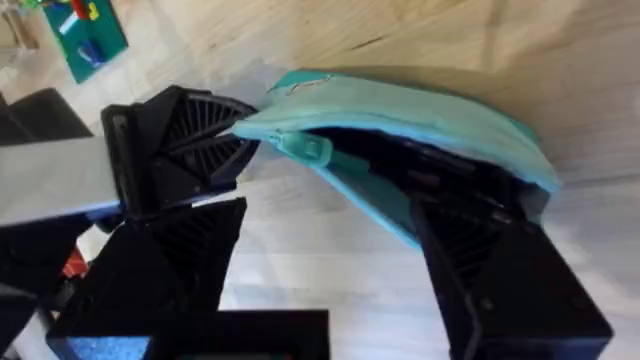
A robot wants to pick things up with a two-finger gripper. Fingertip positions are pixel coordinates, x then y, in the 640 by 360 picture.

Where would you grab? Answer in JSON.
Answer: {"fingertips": [[85, 22], [112, 79]]}

